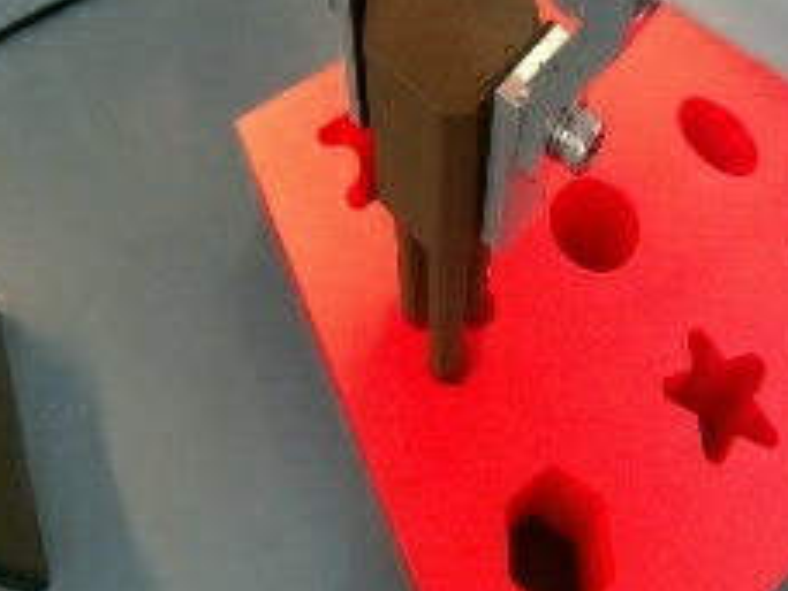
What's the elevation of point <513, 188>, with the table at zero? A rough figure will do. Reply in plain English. It's 5 inches up.
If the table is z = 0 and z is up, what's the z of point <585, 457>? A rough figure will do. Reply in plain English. Its height is 2 inches.
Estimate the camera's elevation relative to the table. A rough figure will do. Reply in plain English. The camera is at 9 inches.
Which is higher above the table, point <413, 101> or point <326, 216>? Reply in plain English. It's point <413, 101>.
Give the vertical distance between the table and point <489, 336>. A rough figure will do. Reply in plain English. Its height is 2 inches.
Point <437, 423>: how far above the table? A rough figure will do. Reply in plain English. It's 2 inches up.
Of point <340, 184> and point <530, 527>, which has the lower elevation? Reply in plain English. It's point <530, 527>.
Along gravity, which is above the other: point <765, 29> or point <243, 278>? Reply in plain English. It's point <765, 29>.
